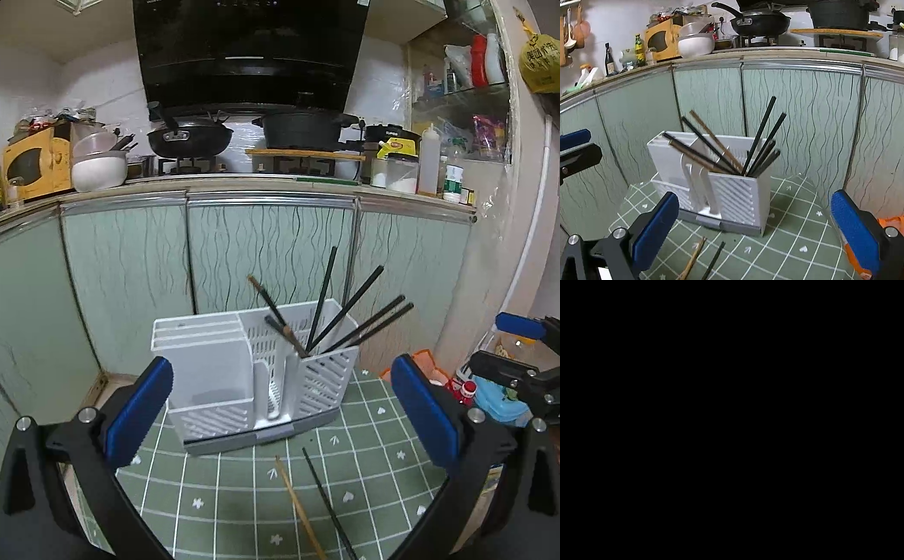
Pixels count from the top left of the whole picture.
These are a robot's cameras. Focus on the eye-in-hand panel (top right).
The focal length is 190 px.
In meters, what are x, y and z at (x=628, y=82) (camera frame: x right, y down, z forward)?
(-0.496, -0.269, 0.780)

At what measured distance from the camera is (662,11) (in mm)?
1103

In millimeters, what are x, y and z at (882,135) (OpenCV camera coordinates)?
(474, -14, 466)

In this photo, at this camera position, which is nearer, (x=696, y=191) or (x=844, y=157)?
(x=696, y=191)

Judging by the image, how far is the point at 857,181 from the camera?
580mm

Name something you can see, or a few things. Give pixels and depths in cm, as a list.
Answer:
- green mat [771, 265]: 28.4 cm

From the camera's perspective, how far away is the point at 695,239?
0.36m

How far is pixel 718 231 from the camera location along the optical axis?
37.2cm

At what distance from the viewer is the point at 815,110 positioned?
0.60 m

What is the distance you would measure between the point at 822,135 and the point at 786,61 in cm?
29.0

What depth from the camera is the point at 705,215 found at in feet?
1.21

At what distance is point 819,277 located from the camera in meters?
0.24

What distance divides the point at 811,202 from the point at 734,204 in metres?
0.21

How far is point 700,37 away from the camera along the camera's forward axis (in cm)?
79.9

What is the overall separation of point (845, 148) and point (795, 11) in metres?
0.92

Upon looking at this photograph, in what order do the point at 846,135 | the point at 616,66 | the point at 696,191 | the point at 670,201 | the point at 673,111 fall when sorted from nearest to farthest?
the point at 670,201, the point at 696,191, the point at 846,135, the point at 673,111, the point at 616,66

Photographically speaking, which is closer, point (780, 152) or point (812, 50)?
point (812, 50)

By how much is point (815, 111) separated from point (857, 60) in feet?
0.75
